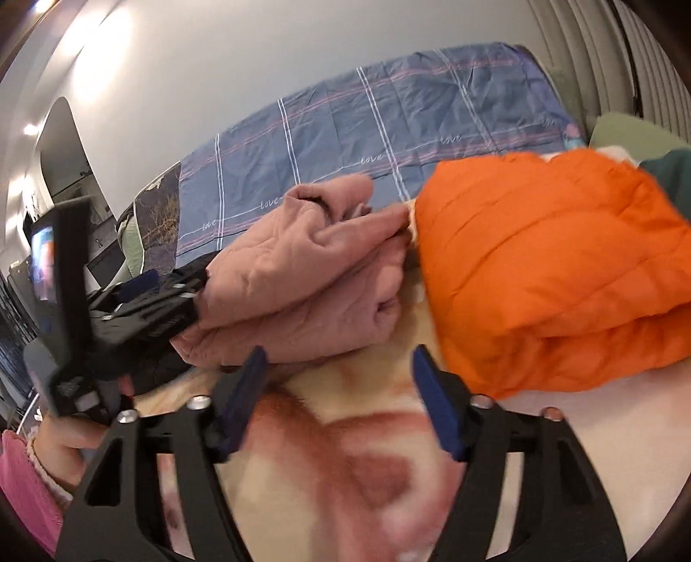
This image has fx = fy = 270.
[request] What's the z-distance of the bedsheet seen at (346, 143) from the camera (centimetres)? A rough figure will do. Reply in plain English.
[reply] Approximately 77cm.
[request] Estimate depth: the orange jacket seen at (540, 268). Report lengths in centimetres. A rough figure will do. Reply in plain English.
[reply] Maybe 8cm.
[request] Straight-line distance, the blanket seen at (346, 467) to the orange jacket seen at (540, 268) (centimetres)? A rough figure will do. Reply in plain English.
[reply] ~15cm
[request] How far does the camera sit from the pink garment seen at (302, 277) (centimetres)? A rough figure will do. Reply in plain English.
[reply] About 18cm from the camera.
